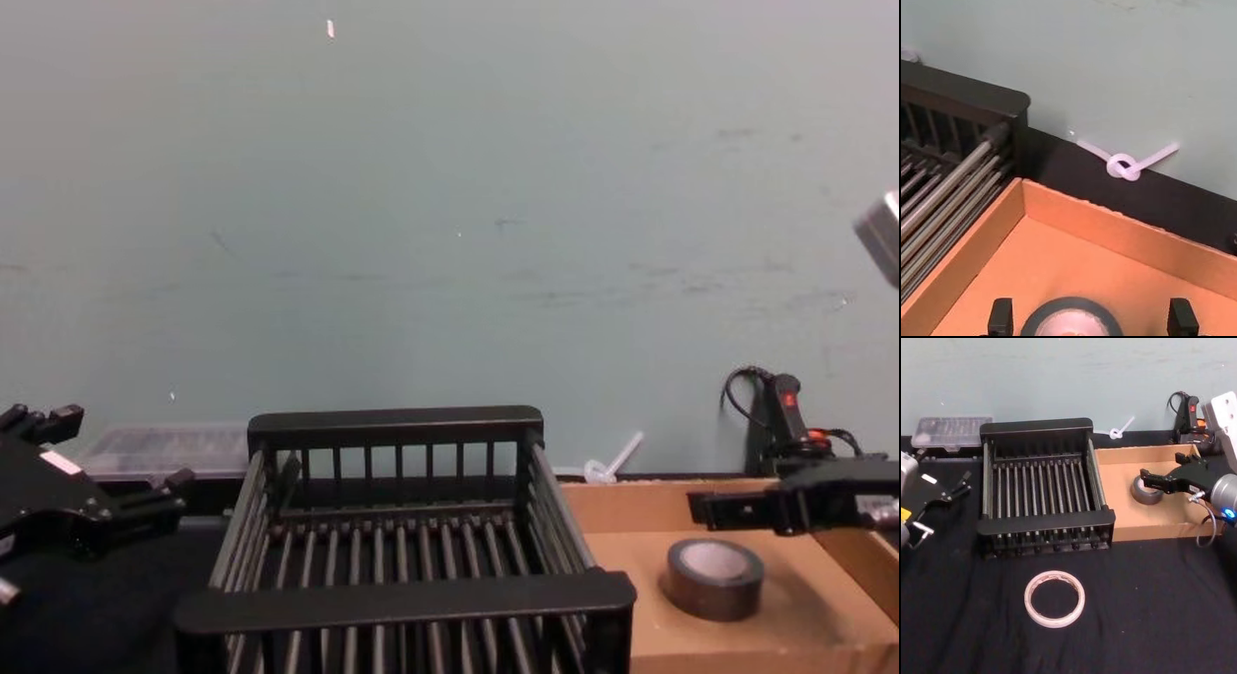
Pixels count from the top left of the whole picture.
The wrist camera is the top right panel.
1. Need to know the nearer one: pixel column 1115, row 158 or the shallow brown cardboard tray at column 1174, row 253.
shallow brown cardboard tray at column 1174, row 253
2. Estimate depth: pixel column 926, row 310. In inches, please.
9.1
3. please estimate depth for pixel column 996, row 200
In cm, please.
29.2
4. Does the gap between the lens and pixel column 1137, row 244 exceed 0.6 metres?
No
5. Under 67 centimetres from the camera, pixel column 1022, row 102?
Yes
